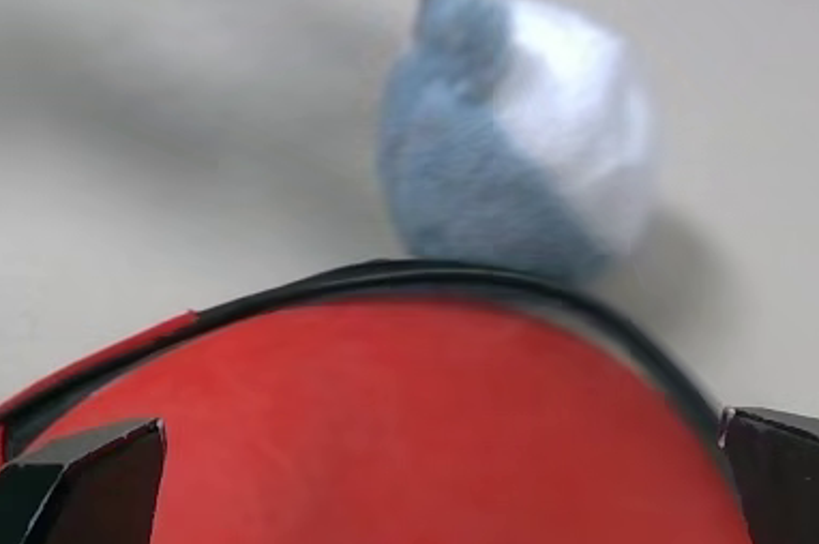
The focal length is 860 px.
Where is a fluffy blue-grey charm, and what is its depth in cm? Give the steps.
Location: (515, 121)
Opposite edges: (385, 104), (653, 152)
Size in pixels = √((653 − 385)² + (152 − 104)²) = 272 px
Physical size ≈ 7.1 cm
Distance = focal length × physical size / size in pixels = 860 × 7.1 / 272 = 22.4 cm
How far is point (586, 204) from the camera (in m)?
0.216
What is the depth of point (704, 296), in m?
0.233
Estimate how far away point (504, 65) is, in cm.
20.3
